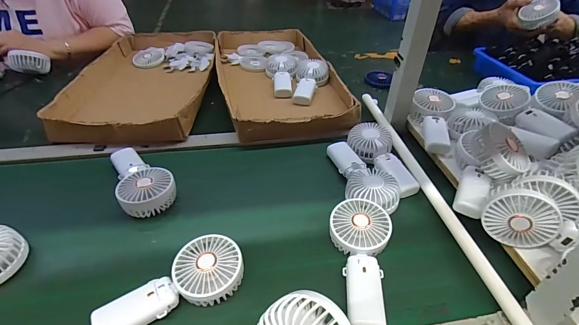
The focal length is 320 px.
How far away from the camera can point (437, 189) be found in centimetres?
54.4

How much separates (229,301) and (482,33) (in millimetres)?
1206

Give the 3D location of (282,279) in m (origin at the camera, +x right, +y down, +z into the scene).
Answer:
(-0.011, 0.172, 0.473)

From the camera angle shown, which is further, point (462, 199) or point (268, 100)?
point (268, 100)

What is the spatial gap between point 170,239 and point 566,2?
1.375m

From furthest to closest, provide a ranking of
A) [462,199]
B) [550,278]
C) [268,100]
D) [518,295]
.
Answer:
[268,100]
[462,199]
[518,295]
[550,278]

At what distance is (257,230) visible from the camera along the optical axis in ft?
1.738

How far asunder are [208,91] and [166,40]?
1.149ft

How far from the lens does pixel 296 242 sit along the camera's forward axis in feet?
1.709

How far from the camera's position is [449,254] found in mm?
473

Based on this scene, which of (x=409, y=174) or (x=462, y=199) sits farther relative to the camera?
(x=409, y=174)

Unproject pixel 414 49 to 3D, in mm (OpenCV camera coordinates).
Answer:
(231, -209, 600)

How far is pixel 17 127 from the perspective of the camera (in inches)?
28.72

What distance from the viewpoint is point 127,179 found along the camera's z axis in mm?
532

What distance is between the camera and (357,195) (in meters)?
0.526

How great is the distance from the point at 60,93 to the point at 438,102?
842mm

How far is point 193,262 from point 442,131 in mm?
503

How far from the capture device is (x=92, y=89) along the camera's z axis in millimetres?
785

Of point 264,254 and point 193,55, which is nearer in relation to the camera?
point 264,254

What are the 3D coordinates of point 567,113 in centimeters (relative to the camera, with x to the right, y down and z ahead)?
(50.1, -8.9, 58.5)

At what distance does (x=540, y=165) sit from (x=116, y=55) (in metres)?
1.039

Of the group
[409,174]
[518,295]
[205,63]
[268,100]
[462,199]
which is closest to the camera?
[518,295]

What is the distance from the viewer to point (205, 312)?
40.9 cm
